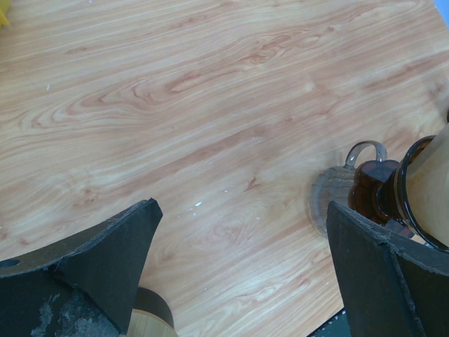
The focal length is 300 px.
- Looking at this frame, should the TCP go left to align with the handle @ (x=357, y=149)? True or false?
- False.
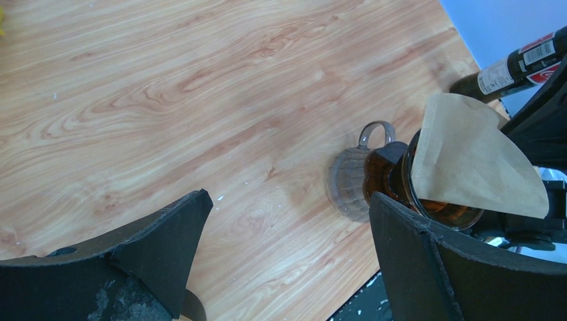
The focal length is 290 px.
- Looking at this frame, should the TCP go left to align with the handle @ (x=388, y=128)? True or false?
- False.
